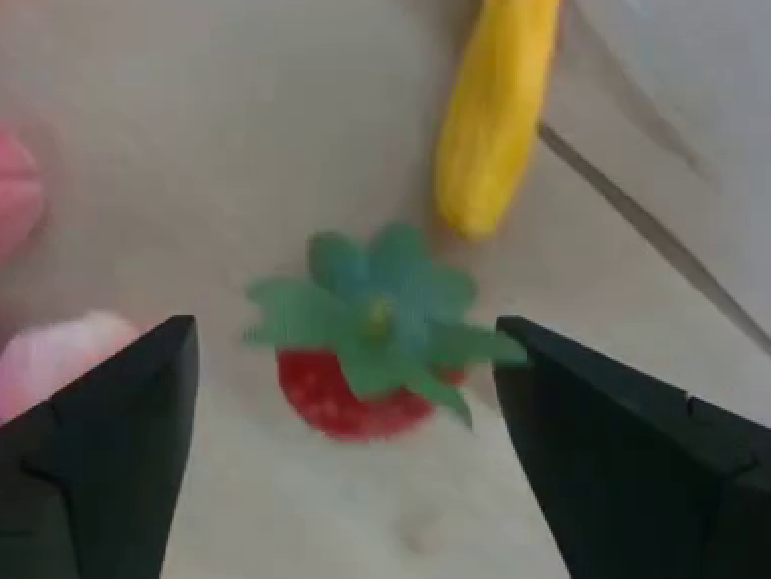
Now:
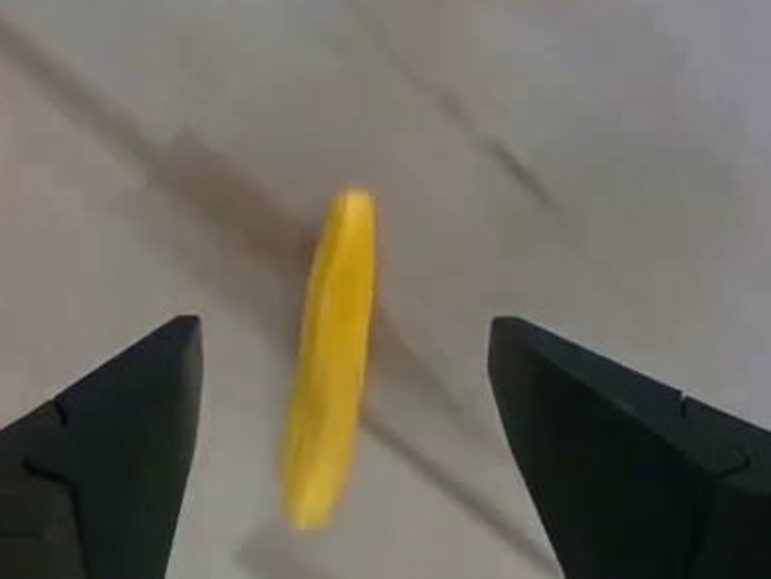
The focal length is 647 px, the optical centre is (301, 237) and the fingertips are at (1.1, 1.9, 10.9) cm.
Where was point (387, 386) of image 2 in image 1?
[571, 87]
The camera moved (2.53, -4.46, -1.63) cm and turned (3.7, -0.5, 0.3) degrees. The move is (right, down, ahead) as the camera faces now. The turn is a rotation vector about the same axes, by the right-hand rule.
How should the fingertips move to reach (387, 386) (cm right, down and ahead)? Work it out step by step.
Match in image 1: (571, 87)
Lens distortion: small
Corrected for the turn = (571, 87) rotated by (-3.7, 0.5, -0.3) degrees = (573, 129)
Parallax in y = 129 − 386 = -257 px
Pixels from centre = 129 − 237 = -108 px
Depth = (focal length × move down − pixels from centre × move ahead) ÷ parallax = (647 × (-4.46) − (-108) × (-1.63)) ÷ (-257) = (-2885.62 − 176.04) ÷ (-257) = -3061.66 ÷ (-257) = 11.9 cm
Right of the camera = (x − centre x) × depth ÷ focal length = (387 − 301) × 11.9 ÷ 647 = 1.6 cm
Down from the camera = (y − centre y) × depth ÷ focal length = (386 − 237) × 11.9 ÷ 647 = 2.7 cm
Offset = (right, down, depth) − fingertips = (1.6, 2.7, 11.9) − (1.1, 1.9, 10.9) = (0.5, 0.8, 1.0) cm
If I closed now, would that point be between the fingertips? maybe
